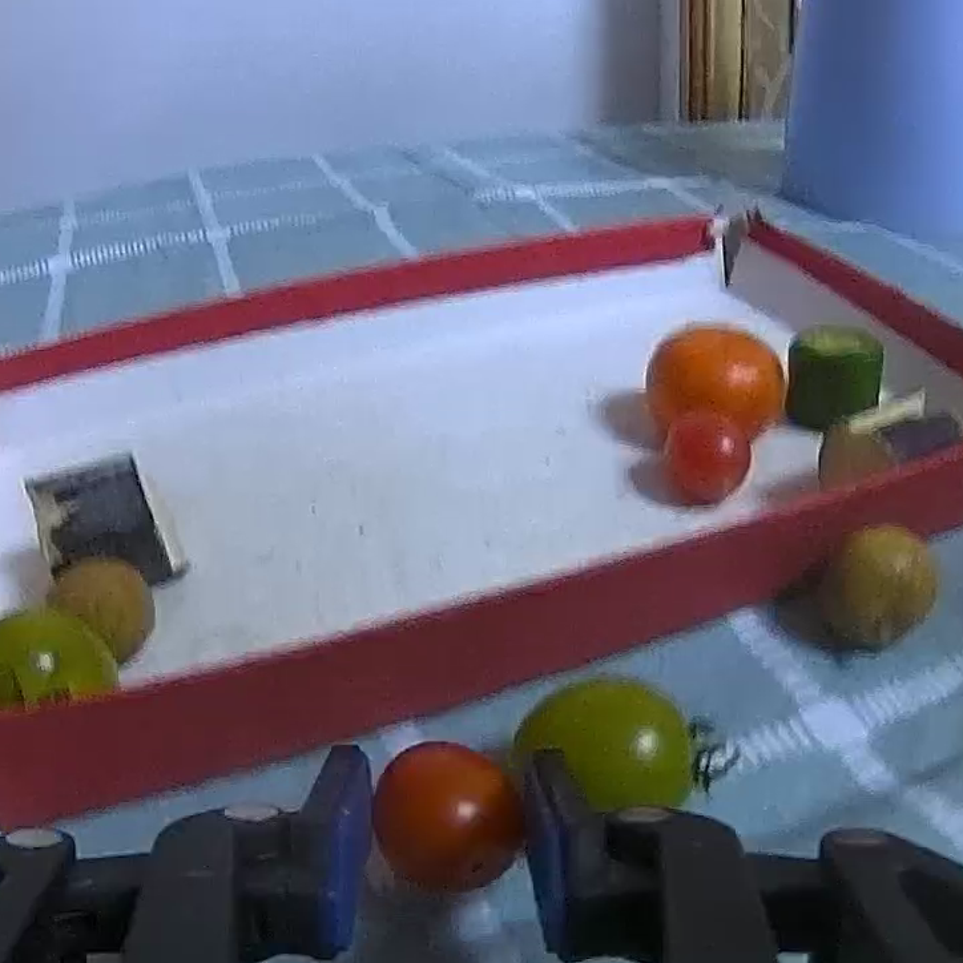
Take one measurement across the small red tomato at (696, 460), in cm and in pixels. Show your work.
True size ≈ 2.7 cm
Edges: (659, 460), (752, 460)
Size in pixels = 752 - 659 = 93 px
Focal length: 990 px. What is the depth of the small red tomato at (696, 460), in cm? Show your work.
Distance from the camera = focal length * true size / size in pixels = 990 * 2.7 / 93 = 28.7 cm
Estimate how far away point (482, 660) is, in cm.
21.0
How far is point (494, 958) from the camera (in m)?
0.159
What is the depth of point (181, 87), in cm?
106.7
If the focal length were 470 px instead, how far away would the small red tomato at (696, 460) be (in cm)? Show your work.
Distance from the camera = focal length * true size / size in pixels = 470 * 2.7 / 93 = 13.6 cm
